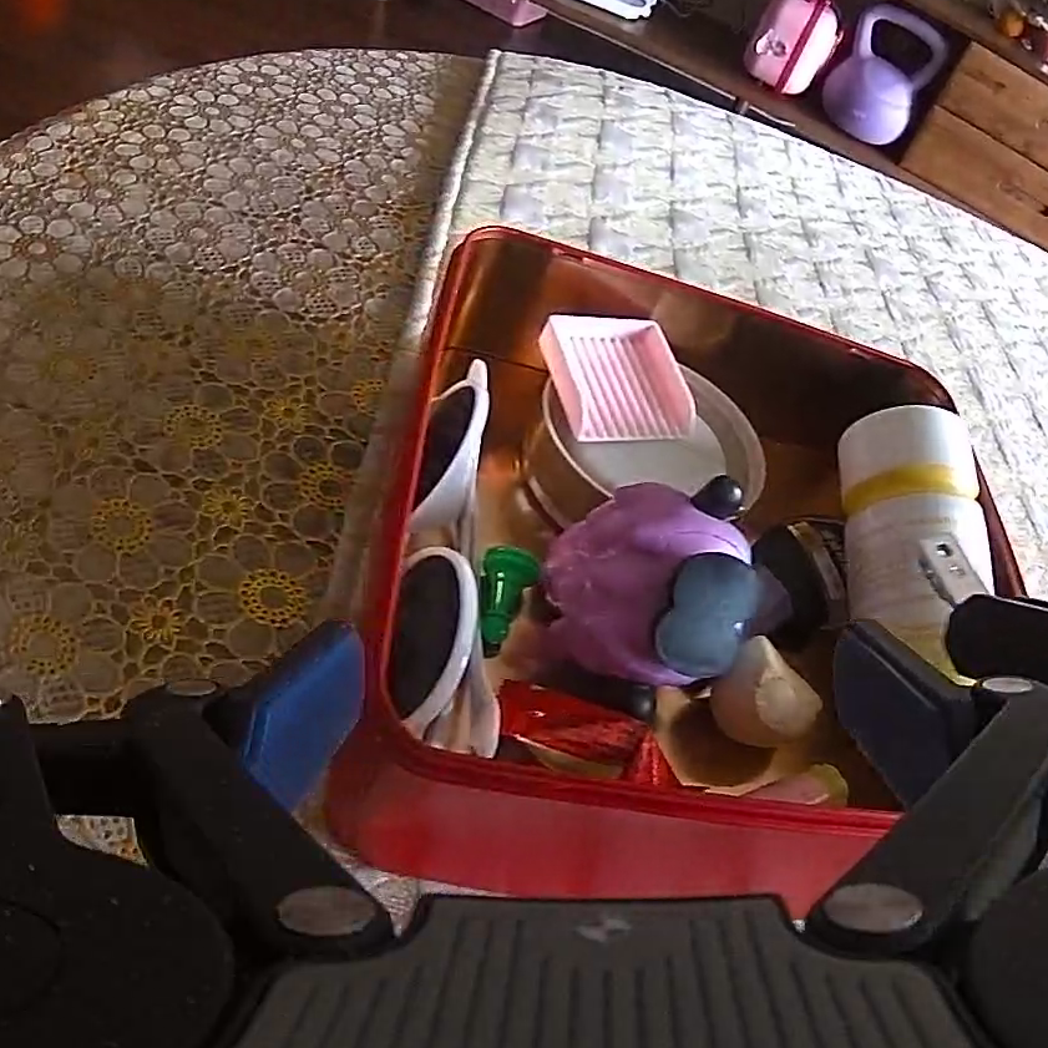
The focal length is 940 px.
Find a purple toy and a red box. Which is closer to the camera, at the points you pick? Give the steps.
Purple toy: at (648, 586), depth ≈ 22.0 cm
Red box: at (420, 811), depth ≈ 17.0 cm
Comparison: 17.0 < 22.0
Closer to the camera: red box
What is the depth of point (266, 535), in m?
0.254
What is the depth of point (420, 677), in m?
0.190
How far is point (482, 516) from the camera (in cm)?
27.6
